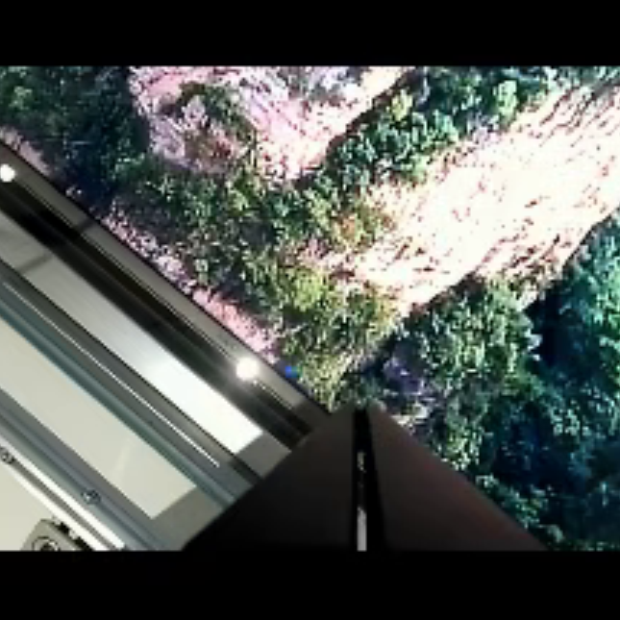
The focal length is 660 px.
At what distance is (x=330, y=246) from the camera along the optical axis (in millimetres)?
312

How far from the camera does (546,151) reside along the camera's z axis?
0.957 feet

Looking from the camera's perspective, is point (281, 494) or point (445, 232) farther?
point (445, 232)

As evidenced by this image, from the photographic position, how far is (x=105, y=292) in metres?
0.34

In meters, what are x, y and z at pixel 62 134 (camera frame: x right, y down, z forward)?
(-0.121, -0.086, 0.321)

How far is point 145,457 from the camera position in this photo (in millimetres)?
351

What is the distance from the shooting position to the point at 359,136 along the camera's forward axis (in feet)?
0.99

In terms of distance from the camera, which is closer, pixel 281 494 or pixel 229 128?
pixel 281 494

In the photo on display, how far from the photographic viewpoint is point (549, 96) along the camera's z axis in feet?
0.94

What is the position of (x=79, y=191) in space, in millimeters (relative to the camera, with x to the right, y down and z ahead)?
(-115, -59, 325)

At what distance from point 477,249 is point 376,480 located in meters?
0.19

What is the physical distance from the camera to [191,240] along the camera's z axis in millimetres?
321

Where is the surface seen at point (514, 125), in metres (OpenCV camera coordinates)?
(0.086, -0.078, 0.291)

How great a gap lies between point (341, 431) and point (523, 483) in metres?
0.22

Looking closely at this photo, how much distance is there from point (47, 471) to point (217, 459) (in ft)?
0.33

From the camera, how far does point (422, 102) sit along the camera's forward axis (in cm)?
29.5

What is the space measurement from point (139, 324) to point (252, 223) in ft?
0.26

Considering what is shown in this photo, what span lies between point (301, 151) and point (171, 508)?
20.2 centimetres

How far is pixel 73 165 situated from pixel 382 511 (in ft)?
0.85

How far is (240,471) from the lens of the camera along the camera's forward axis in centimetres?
34.4
